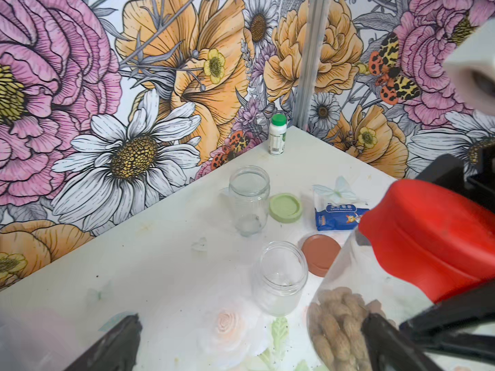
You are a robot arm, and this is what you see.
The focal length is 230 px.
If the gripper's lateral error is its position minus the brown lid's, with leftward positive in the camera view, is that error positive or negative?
positive
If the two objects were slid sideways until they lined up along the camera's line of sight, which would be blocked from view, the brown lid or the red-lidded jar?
the brown lid
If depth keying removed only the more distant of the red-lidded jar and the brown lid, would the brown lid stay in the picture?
no
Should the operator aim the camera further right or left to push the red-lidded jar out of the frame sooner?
left
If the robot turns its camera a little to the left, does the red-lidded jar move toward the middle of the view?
no
